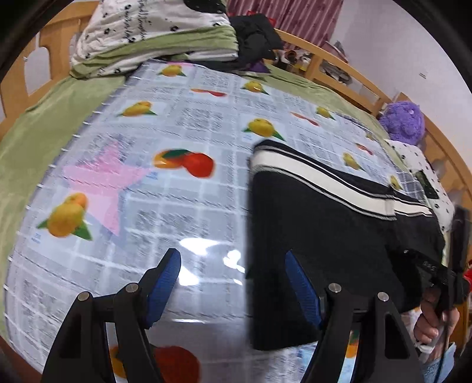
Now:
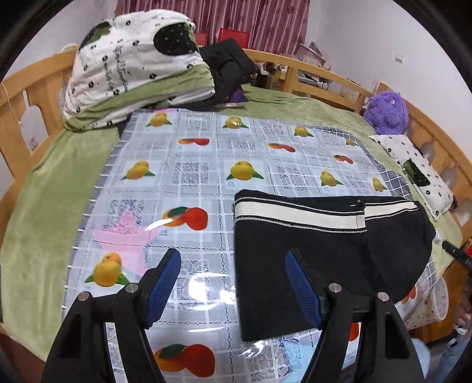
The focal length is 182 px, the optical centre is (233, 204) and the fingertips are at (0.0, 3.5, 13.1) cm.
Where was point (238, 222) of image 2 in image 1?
[259, 174]
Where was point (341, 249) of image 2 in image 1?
[368, 235]
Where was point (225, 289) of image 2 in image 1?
[229, 264]
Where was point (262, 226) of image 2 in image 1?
[288, 185]
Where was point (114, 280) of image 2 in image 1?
[72, 230]
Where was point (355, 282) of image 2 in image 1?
[382, 273]
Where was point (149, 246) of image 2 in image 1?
[129, 189]
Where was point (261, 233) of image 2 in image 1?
[286, 194]
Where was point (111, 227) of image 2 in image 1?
[87, 162]
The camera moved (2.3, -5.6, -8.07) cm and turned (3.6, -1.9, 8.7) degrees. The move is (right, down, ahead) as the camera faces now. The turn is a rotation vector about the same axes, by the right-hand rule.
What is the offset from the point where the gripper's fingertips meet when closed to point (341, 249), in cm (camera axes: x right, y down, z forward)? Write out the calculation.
Match in image 1: (368, 235)
Lens distortion: too large to triangulate
Estimated depth ~ 27.3 cm
Right of the camera ~ 19.1 cm
Down from the camera ~ 8.0 cm
Offset = (right, down, depth) - fingertips = (19.1, 8.0, 27.3) - (0.0, 3.5, 13.1) = (19.1, 4.5, 14.2) cm
Between the fingers? no
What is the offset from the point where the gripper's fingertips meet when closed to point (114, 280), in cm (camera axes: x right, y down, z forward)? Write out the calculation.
Match in image 1: (72, 230)
Lens distortion: too large to triangulate
Estimated depth ~ 21.8 cm
Right of the camera ~ -18.3 cm
Down from the camera ~ 11.8 cm
Offset = (right, down, depth) - fingertips = (-18.3, 11.8, 21.8) - (0.0, 3.5, 13.1) = (-18.3, 8.3, 8.7) cm
Between the fingers? no
